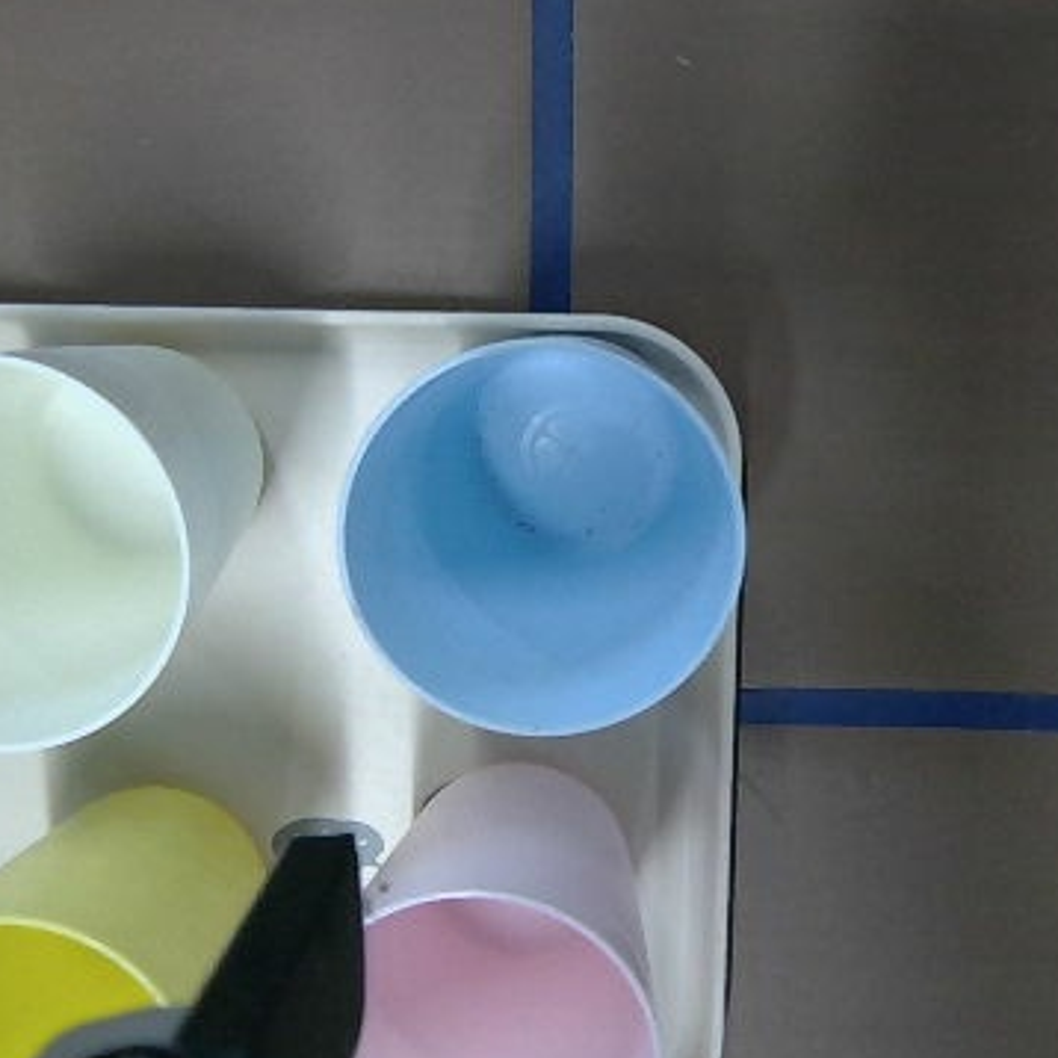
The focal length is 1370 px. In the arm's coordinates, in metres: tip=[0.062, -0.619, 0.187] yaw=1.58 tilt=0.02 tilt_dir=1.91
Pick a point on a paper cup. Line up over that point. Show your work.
Paper cup: pixel (10, 524)
Going straight down, the gripper lands at: (745, 611)
Gap right in the picture ≈ -0.165 m
Gap up in the picture ≈ 0.010 m
Picture right, in the arm's axes = (cos(yaw), sin(yaw)) = (cos(1.58), sin(1.58)) = (-0.009, 1.000)
Picture up, in the arm's axes = (-sin(yaw), cos(yaw)) = (-1.000, -0.009)
Move = gap right * picture right + gap up * picture up = -0.165 * (-0.009, 1.000) + 0.010 * (-1.000, -0.009) = (-0.009, -0.165) m
Goal = tip + move = (0.062, -0.619) + (-0.009, -0.165) = (0.053, -0.784) m
Length of the move = sqrt((-0.009)^2 + (-0.165)^2) = 0.165 m
Lined up before moving (within 0.02 m)? 0.165 >= 0.02, so no
